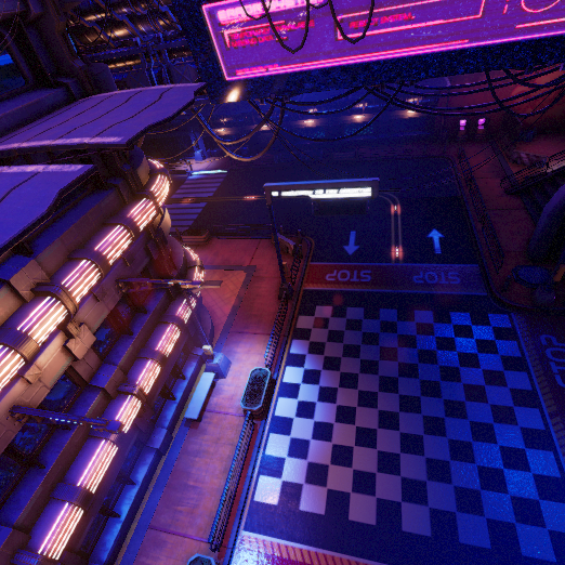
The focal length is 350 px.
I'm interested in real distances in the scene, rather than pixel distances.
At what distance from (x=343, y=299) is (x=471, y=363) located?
24.6 feet

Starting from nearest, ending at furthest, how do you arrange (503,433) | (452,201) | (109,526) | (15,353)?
(15,353) < (109,526) < (503,433) < (452,201)

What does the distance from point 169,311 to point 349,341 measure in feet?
30.7

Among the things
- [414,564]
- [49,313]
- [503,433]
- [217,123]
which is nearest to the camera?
[49,313]

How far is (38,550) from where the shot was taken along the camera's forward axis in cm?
838

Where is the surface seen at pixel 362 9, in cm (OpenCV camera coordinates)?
(263, -904, 1227)

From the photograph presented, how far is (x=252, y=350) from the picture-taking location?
61.0 feet

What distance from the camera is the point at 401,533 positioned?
11.6m

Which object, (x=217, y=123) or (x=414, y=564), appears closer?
(x=414, y=564)

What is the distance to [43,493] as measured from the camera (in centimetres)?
916

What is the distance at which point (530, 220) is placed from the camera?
23881 millimetres

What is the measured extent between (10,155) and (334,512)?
14.3 m

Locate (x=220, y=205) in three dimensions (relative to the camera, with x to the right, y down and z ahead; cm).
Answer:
(-586, -710, 3282)

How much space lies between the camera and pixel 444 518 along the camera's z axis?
463 inches

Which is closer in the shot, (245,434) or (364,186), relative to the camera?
(245,434)

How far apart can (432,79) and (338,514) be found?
34.5 m

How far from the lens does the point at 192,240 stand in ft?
90.1

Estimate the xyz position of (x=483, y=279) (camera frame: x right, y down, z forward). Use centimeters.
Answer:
(1168, -7, 2052)

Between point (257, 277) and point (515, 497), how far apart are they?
1712 cm

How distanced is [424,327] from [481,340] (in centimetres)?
264

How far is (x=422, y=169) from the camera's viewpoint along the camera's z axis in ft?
106

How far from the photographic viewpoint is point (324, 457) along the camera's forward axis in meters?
13.9

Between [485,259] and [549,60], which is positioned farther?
[485,259]
